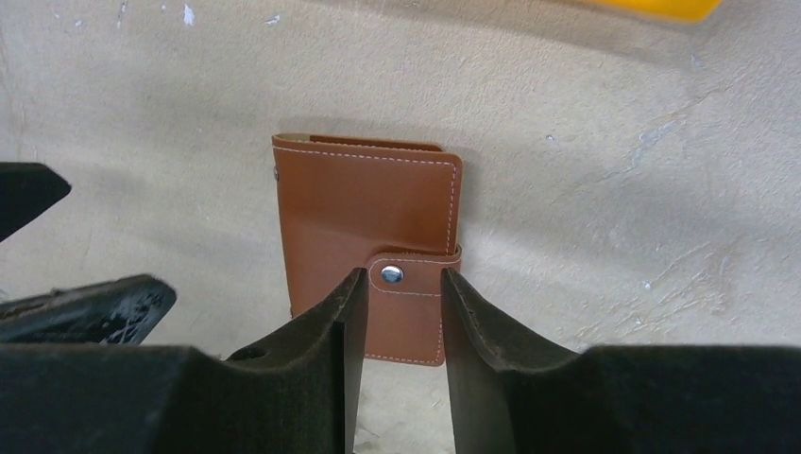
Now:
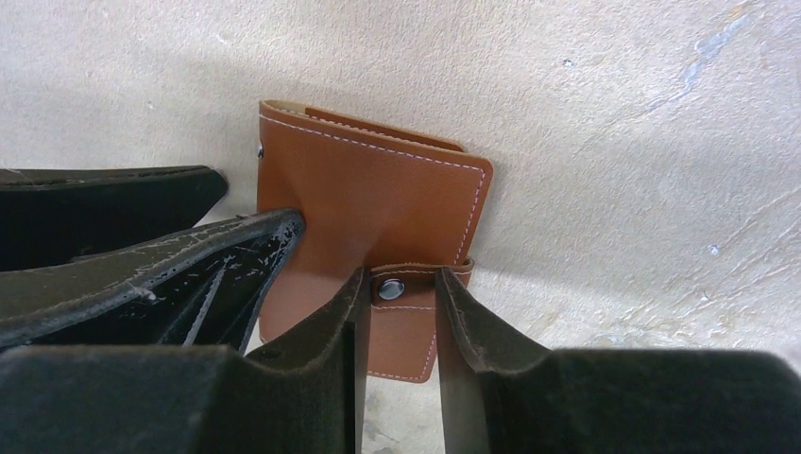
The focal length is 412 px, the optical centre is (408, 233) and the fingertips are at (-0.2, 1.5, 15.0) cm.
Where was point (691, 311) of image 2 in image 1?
[628, 332]
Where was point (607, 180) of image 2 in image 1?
[572, 226]
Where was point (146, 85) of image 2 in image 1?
[199, 113]
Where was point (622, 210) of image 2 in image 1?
[582, 250]
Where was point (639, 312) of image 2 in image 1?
[589, 330]
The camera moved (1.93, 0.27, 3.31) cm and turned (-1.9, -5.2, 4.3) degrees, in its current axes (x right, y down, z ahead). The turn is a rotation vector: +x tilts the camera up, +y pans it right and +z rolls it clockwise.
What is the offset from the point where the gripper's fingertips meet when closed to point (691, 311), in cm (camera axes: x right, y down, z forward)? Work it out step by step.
In image 1: (628, 332)
Lens distortion: small
With the camera's turn undone = (628, 332) rotated by (1.9, 5.2, -4.3) degrees = (684, 304)
Shift in x = 684 - 691 = -7 px, too small to triangulate
Depth: about 14.8 cm
Right of the camera = (x - centre x) * depth / focal length = (691 - 408) * 14.8 / 412 = 10.2 cm
Down from the camera = (y - centre y) * depth / focal length = (311 - 233) * 14.8 / 412 = 2.8 cm
Offset = (right, down, depth) - fingertips = (10.2, 2.8, 14.8) - (-0.2, 1.5, 15.0) = (10.4, 1.3, -0.2) cm
Between the fingers? no
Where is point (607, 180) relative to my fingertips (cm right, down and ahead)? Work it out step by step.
In image 1: (572, 226)
Lens distortion: small
With the camera's turn undone = (572, 226) rotated by (1.9, 5.2, -4.3) degrees = (616, 197)
Shift in y = 197 - 180 = 17 px
Pixels from centre = 197 - 233 = -36 px
Depth = (focal length * move down - pixels from centre * move ahead) / shift = (412 * 0.27 - (-36) * 3.31) / 17 = (111.24 - (-119.16)) / 17 = 230.4 / 17 = 13.6 cm
Right of the camera = (x - centre x) * depth / focal length = (607 - 408) * 13.6 / 412 = 6.6 cm
Down from the camera = (y - centre y) * depth / focal length = (180 - 233) * 13.6 / 412 = -1.7 cm
Offset = (right, down, depth) - fingertips = (6.6, -1.7, 13.6) - (-0.2, 1.5, 15.0) = (6.8, -3.2, -1.4) cm
Between the fingers? no
